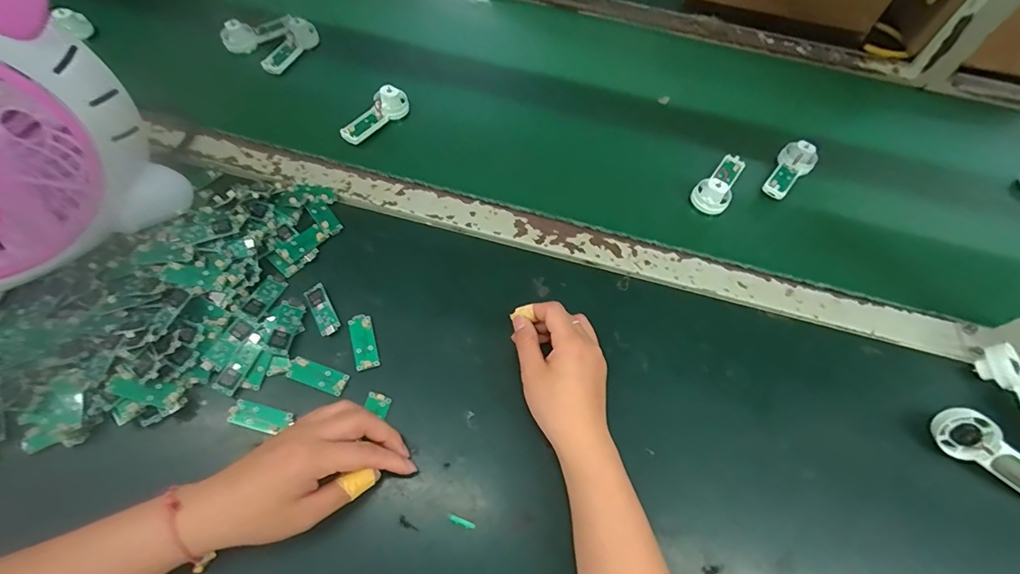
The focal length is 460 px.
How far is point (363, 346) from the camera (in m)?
0.400
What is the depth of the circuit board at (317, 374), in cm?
38.2
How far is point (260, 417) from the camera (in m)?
0.364
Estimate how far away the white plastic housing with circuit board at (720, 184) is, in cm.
52.4
